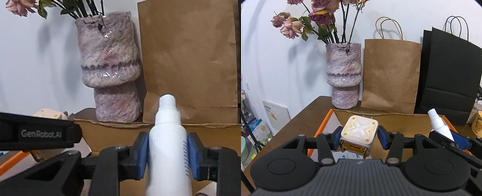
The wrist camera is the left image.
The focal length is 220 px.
Of the point at (x=97, y=68) and the point at (x=231, y=54), which has the smaller depth? The point at (x=231, y=54)
Along the viewing direction, how far away is the upright white bottle at (x=169, y=147)? Roughly is fine. ~5 in
Tell me if the point at (x=134, y=79) is nearer to the camera than 40 in. Reply YES or NO. YES
Quick one: the point at (x=2, y=69) nearer the lens than the point at (x=144, y=105)? Reply YES or NO. NO
Does the point at (x=27, y=109) appear closer to the camera than the point at (x=161, y=18) in this picture? Reply YES or NO. NO
